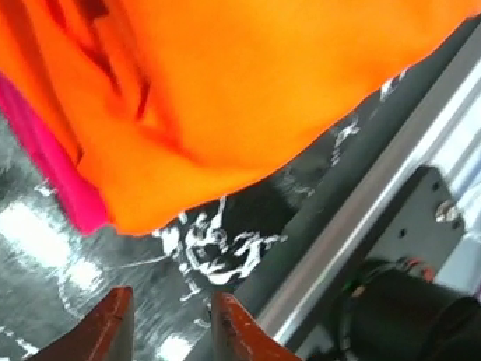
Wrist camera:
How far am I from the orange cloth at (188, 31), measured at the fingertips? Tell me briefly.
Looks like 71 millimetres.

